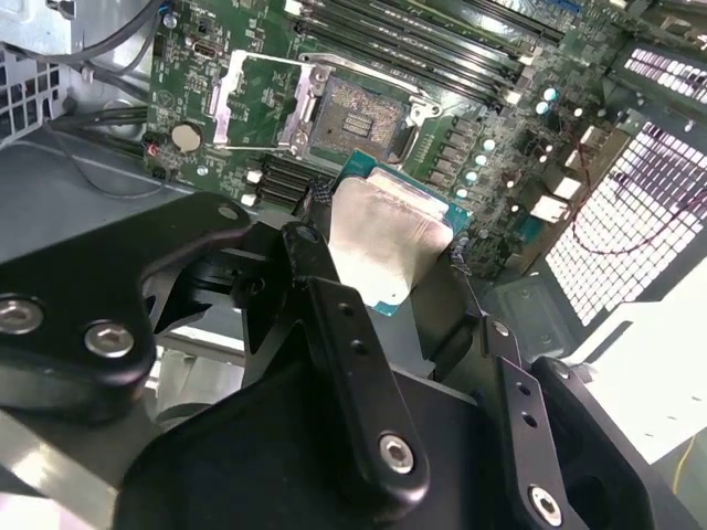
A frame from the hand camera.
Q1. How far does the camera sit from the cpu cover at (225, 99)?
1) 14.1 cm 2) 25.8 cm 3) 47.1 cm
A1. 2

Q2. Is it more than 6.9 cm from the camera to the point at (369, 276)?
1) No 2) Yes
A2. 2

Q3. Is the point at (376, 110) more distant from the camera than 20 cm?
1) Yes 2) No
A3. 1

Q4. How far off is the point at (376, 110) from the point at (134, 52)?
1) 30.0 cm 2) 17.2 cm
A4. 2

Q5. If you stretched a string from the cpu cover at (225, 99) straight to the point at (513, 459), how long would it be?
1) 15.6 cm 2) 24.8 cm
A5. 2

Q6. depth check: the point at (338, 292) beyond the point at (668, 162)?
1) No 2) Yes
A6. 1

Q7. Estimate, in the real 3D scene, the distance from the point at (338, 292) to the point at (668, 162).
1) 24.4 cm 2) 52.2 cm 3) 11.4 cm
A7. 1

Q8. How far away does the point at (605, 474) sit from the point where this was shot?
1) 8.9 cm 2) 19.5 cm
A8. 1

